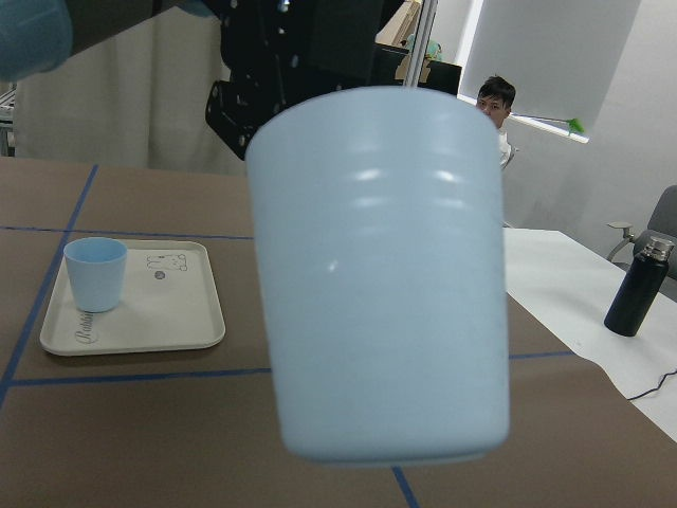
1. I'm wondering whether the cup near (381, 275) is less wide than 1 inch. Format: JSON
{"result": false}
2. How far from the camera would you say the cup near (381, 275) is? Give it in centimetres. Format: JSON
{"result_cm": 11.9}
